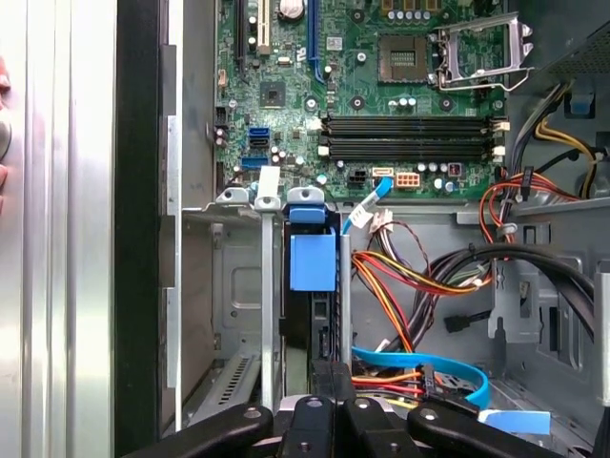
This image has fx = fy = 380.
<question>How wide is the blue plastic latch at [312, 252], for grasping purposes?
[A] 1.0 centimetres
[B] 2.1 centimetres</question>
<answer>B</answer>
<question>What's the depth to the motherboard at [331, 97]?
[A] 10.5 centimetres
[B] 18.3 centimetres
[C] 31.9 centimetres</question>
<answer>C</answer>
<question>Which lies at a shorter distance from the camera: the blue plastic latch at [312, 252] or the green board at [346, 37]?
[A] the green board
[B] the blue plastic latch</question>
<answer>B</answer>
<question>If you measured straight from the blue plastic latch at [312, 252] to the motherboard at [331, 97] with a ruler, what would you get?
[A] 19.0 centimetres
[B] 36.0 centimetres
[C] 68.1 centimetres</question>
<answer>A</answer>
